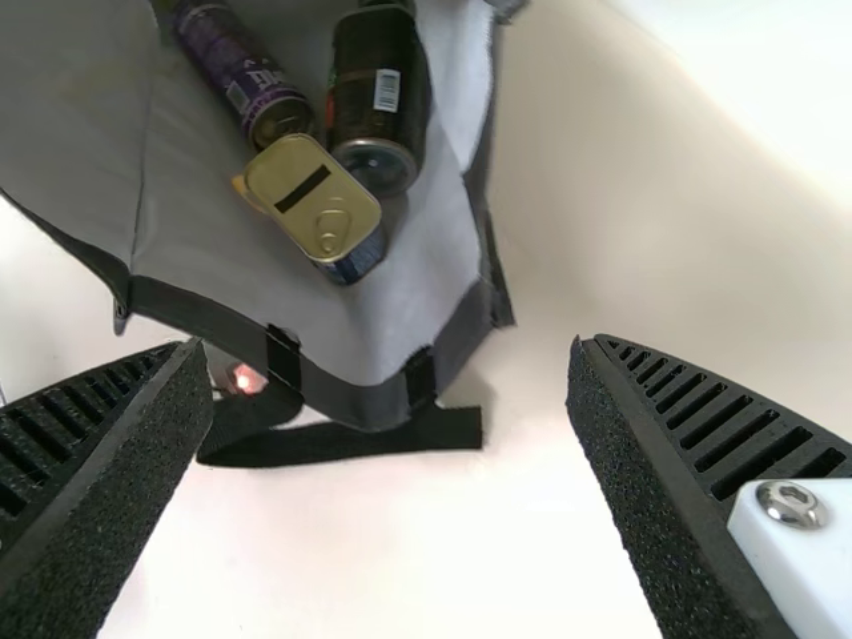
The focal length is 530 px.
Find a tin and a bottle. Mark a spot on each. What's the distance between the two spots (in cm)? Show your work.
Tin: pixel (316, 200), depth ≈ 33.8 cm
Bottle: pixel (381, 85), depth ≈ 34.7 cm
Difference across the image ≈ 8.9 cm
Depth difference = 34.7 - 33.8 = 0.9 cm
Straight-line distance = √(difference across the image² + depth difference²) = √(8.9² + 0.9²) = 8.9 cm
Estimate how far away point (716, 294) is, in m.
0.327
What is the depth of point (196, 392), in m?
0.109
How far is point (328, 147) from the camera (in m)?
0.354
